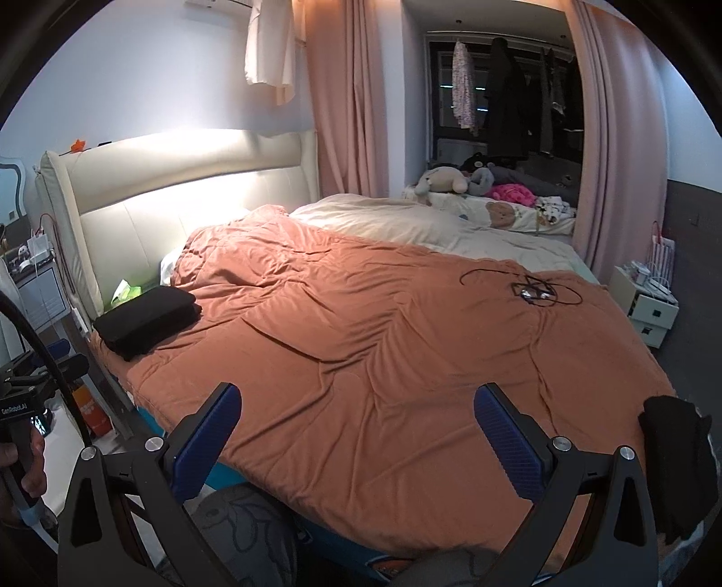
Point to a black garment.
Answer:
(677, 465)

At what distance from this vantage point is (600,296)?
642 millimetres

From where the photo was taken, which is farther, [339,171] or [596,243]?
[339,171]

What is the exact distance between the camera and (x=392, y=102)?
177.9cm

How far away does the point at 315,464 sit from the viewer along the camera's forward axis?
31.7 cm

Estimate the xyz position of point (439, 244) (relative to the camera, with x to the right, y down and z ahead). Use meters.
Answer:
(0.298, -0.236, 1.017)

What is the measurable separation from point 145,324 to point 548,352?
2.650 feet

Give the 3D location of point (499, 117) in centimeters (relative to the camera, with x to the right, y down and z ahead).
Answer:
(98.8, -134.1, 152.4)

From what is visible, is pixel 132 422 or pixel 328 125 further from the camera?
pixel 328 125

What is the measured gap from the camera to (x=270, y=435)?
0.351 meters

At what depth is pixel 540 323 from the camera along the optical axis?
54.5cm

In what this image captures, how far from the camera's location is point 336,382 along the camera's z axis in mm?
436

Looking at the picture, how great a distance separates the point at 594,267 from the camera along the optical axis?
120.2 centimetres

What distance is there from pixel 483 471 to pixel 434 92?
2.986 m

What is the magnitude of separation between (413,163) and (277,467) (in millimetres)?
2286

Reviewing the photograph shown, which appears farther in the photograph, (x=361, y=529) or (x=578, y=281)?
(x=578, y=281)

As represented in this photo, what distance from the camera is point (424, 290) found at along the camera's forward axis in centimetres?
67.1

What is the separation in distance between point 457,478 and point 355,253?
2.376ft
